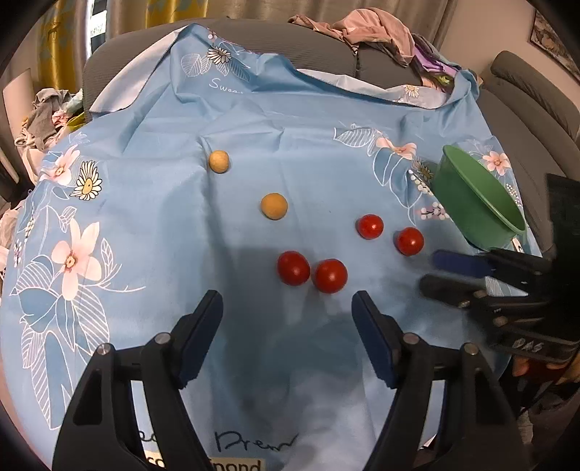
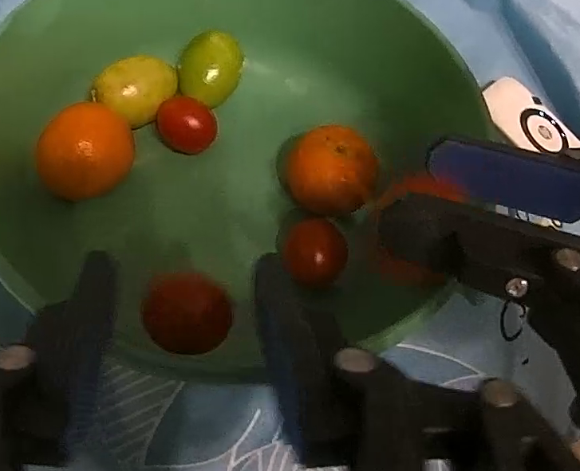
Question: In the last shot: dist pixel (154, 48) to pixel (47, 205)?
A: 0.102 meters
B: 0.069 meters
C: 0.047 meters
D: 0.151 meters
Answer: A: 0.102 meters

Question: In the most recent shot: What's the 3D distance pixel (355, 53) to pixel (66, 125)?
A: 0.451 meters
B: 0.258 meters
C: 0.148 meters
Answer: C: 0.148 meters

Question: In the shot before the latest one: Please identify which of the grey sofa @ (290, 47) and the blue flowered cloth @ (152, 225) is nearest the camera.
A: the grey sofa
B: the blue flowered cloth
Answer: B: the blue flowered cloth

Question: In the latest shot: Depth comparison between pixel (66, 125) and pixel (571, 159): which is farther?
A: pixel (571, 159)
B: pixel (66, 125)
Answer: B: pixel (66, 125)

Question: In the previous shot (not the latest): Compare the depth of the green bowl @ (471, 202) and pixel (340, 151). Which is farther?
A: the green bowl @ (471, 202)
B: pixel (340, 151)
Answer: B: pixel (340, 151)

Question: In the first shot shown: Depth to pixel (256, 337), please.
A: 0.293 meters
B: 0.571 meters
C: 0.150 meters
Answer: C: 0.150 meters

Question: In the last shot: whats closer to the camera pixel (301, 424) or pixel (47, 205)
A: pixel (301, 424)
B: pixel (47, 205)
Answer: A: pixel (301, 424)

